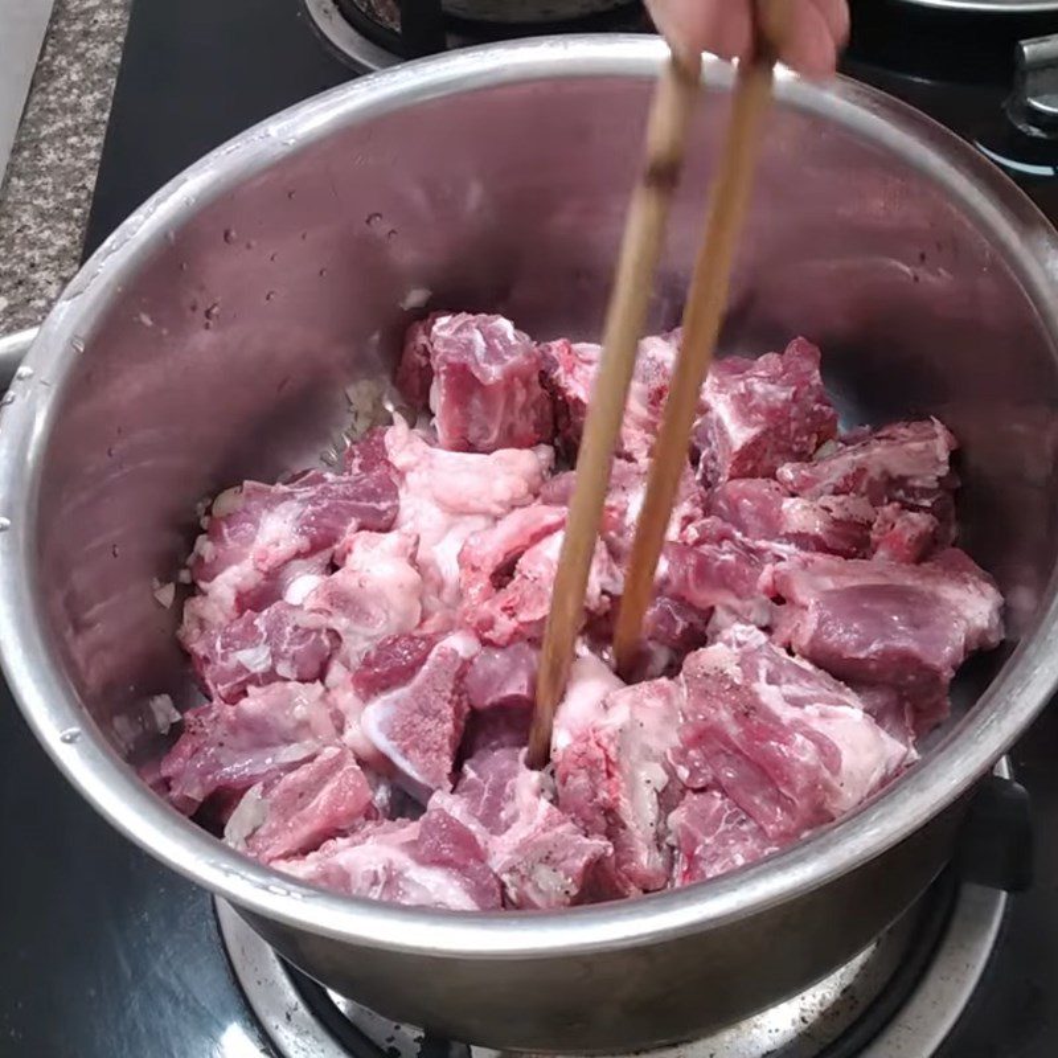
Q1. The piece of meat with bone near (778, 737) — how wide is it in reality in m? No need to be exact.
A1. 0.04

